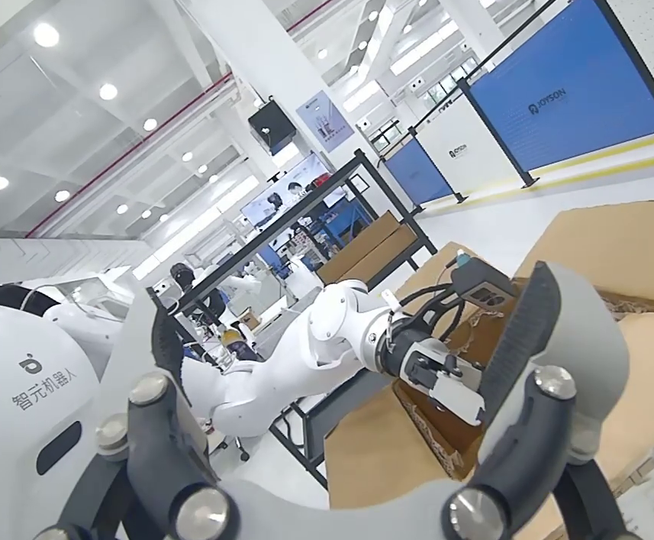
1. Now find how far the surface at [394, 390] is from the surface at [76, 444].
In the real scene, the surface at [76, 444] and the surface at [394, 390] are separated by 0.352 meters, point to point.
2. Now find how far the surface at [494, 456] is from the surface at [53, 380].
In the real scene, the surface at [53, 380] and the surface at [494, 456] are separated by 0.423 meters, point to point.
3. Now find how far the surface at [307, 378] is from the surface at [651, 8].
In the real scene, the surface at [651, 8] and the surface at [307, 378] are separated by 2.496 meters, point to point.
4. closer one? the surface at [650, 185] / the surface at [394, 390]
For the surface at [650, 185] versus the surface at [394, 390], closer to the camera is the surface at [394, 390].
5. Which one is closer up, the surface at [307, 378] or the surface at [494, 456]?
Between the surface at [307, 378] and the surface at [494, 456], the one that comes first in depth is the surface at [494, 456].
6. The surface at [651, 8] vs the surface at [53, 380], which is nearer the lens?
Checking the surface at [651, 8] against the surface at [53, 380], the one with less depth is the surface at [53, 380].
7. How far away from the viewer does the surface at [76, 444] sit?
The surface at [76, 444] sits 0.379 meters from the camera.
